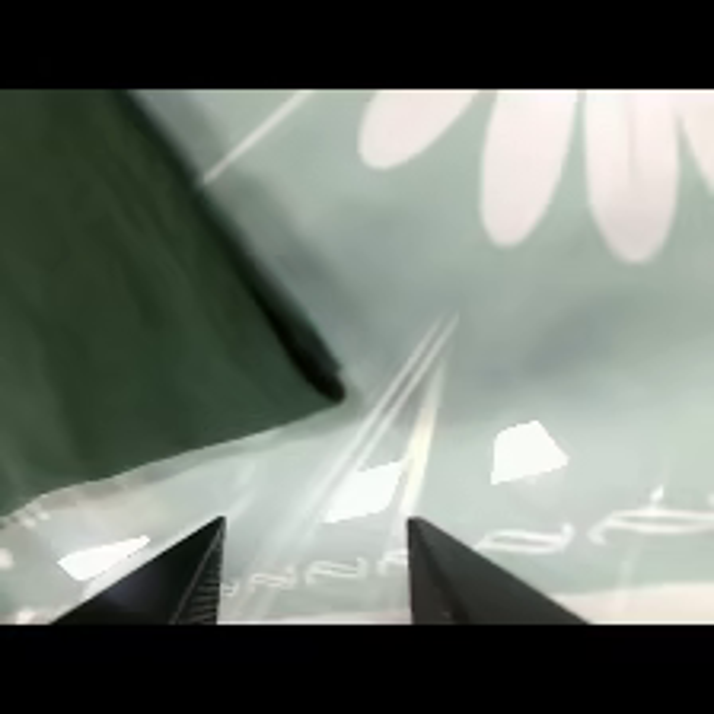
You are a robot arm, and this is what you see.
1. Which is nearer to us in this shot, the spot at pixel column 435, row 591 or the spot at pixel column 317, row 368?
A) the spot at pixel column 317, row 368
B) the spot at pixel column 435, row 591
B
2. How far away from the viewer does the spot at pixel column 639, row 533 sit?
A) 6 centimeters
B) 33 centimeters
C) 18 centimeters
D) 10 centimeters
C
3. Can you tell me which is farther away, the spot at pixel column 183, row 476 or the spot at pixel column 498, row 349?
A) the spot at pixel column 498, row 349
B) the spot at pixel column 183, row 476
B
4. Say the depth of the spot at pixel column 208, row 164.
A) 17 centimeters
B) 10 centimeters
A
